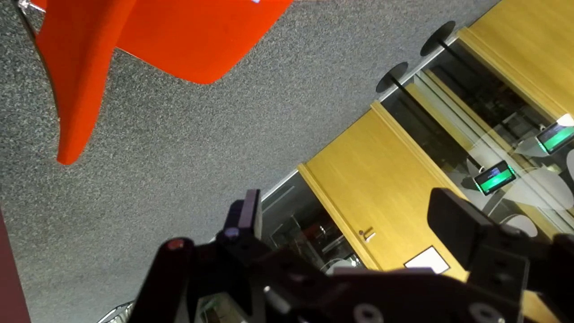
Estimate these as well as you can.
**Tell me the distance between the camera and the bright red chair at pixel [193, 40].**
0.7 m

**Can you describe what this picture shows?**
A tilted indoor view shows a grey carpet, part of a bright red chair, a wooden door beside glass panels with green-lit screens, and dark gripper parts along the bottom edge.

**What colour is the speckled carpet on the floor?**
Grey

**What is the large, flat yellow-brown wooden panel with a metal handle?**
A door

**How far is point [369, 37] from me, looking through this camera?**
1.9 m

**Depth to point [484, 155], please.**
2.7 m

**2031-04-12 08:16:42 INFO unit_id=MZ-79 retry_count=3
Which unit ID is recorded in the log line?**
MZ-79

